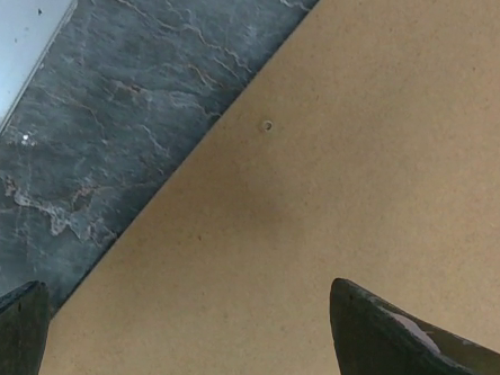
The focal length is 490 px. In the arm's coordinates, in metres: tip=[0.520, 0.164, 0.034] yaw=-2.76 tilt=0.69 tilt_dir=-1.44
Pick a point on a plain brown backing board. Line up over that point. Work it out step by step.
Plain brown backing board: pixel (429, 161)
Going straight down, the gripper lands at: (180, 280)
Offset right in the image ≈ 0.087 m
Offset up in the image ≈ 0.037 m
Image right, in the arm's axes = (cos(yaw), sin(yaw)) = (cos(-2.76), sin(-2.76)) = (-0.928, -0.372)
Image up, in the arm's axes = (-sin(yaw), cos(yaw)) = (0.372, -0.928)
Move = offset right * image right + offset up * image up = 0.087 * (-0.928, -0.372) + 0.037 * (0.372, -0.928) = (-0.067, -0.067) m
Goal = tip + move = (0.520, 0.164) + (-0.067, -0.067) = (0.453, 0.097) m
Distance to move = sqrt((-0.067)^2 + (-0.067)^2) = 0.095 m
Lined up already (within 0.02 m)? 0.095 >= 0.02, so no
